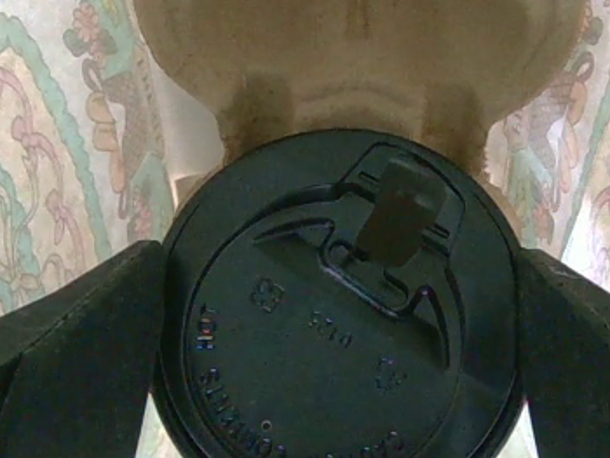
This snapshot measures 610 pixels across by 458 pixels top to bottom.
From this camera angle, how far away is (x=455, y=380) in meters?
0.142

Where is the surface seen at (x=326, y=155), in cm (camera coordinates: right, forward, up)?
(0.5, 15.1, 1.6)

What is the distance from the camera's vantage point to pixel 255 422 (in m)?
0.146

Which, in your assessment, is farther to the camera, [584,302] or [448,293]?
[448,293]

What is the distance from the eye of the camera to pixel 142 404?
0.133 m

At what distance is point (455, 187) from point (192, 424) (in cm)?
7.3

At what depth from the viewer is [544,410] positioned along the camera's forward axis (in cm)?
12.1

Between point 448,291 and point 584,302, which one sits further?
point 448,291

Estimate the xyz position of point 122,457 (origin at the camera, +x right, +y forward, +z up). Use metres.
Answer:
(-0.031, 0.123, -0.039)

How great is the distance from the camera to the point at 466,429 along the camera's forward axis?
14.1cm

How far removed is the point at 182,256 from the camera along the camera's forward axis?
0.148 m

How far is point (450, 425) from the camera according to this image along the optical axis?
5.58 inches

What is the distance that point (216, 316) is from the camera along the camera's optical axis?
14.6 cm

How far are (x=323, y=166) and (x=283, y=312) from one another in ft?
0.107

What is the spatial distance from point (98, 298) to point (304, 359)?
51mm

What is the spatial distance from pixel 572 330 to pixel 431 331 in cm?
4.2

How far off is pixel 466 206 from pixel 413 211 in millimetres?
12

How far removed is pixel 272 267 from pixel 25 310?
5.4cm

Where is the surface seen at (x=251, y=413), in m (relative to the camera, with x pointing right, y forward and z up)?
(-0.011, 0.146, -0.038)

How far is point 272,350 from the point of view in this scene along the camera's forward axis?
14.6cm
